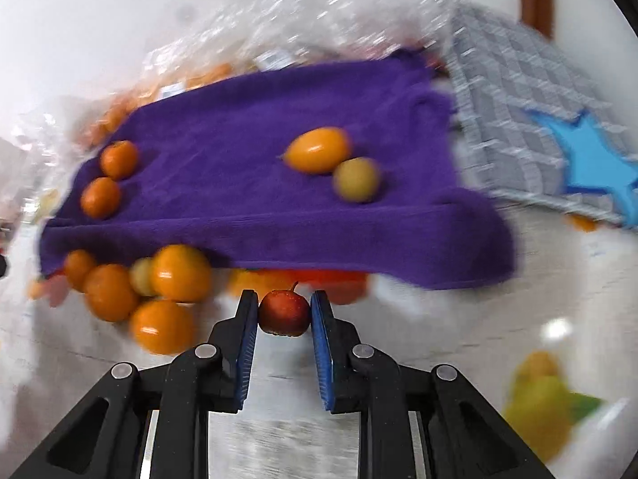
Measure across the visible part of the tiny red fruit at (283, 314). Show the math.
Physical size ~ 2.0 cm
Edge pixels: (282, 289), (285, 336)
Size in pixels = sqrt((285 - 282)**2 + (336 - 289)**2) = 47 px
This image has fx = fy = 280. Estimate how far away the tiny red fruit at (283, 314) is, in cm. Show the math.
Depth = focal length * physical size / size in pixels = 280 * 2.0 / 47 = 11.9 cm
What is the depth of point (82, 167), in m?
0.24
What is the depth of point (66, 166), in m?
0.32
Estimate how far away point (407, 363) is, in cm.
10.9
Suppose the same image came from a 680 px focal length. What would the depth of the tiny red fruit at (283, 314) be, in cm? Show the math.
Depth = focal length * physical size / size in pixels = 680 * 2.0 / 47 = 28.9 cm
